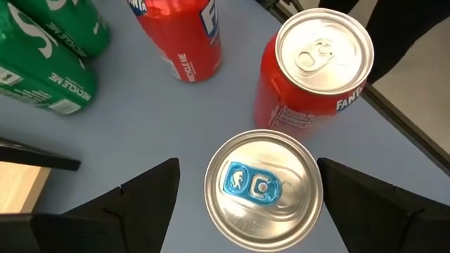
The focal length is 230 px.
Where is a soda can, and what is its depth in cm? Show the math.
Position in the image: (318, 60)
Edge pixels: (261, 59), (363, 87)
Size in pixels = sqrt((363 - 261)**2 + (87 - 59)**2) = 106 px
True size ~ 6.2 cm
Depth = focal length * true size / size in pixels = 230 * 6.2 / 106 = 13.5 cm
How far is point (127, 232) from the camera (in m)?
0.063
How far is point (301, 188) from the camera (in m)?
0.100
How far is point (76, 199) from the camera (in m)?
0.231
